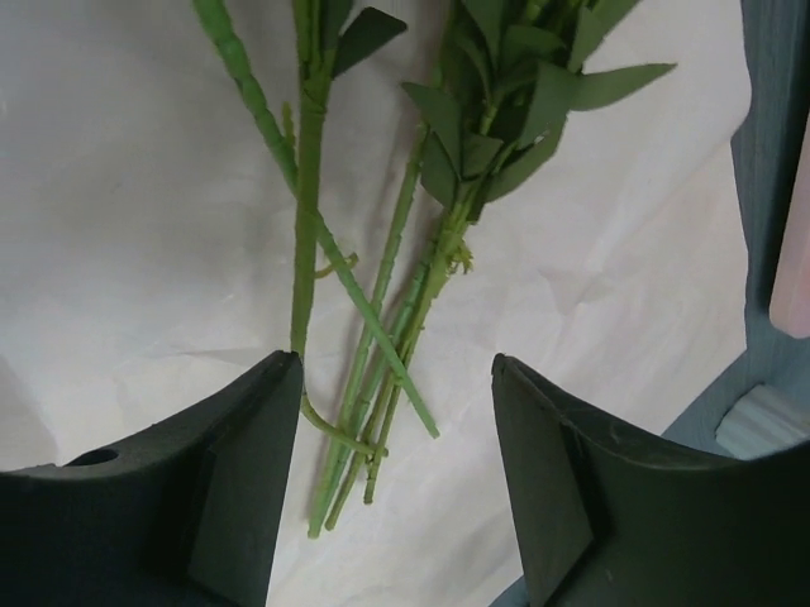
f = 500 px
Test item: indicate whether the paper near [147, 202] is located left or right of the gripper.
Left.
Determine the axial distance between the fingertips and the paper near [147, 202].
1.2 inches.
